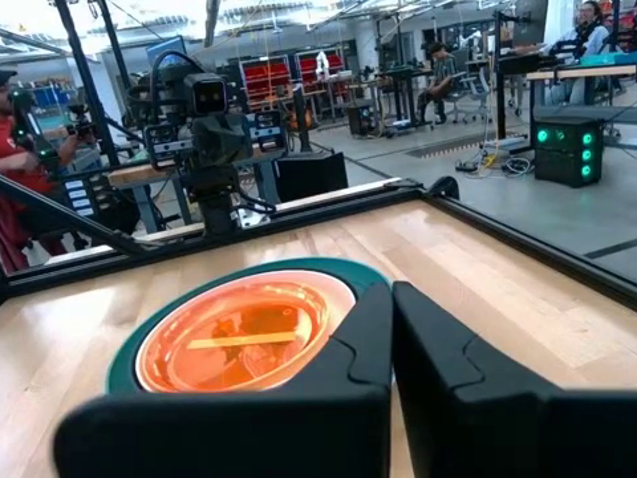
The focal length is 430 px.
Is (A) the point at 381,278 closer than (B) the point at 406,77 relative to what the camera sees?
Yes

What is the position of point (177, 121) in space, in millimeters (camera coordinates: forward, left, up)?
(605, 195, 163)

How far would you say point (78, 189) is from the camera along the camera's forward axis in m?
1.923

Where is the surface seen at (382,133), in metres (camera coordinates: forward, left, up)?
(5.052, -0.774, 1.257)

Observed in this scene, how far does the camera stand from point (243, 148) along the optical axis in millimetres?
535

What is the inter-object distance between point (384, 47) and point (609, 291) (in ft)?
16.463

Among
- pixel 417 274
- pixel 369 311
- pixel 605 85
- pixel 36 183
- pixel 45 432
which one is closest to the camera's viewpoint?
pixel 369 311

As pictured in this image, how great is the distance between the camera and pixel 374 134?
5.167m

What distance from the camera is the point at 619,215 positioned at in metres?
2.394

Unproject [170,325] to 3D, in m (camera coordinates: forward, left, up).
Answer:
(0.392, 0.132, -0.078)

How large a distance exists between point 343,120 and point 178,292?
4.918m

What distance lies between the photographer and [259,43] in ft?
15.409

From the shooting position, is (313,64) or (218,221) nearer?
(218,221)

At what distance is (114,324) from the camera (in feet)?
1.781

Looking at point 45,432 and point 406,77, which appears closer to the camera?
point 45,432

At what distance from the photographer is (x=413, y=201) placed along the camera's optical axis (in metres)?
0.788

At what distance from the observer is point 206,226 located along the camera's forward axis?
74.8cm

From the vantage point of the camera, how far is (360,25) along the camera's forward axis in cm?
482.8

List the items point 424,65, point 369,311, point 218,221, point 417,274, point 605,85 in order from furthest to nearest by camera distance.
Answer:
point 424,65, point 605,85, point 218,221, point 417,274, point 369,311

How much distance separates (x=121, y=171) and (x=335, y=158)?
1.243 meters

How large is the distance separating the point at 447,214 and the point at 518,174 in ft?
10.393

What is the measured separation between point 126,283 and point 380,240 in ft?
1.275

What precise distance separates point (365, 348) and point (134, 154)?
7.734 feet
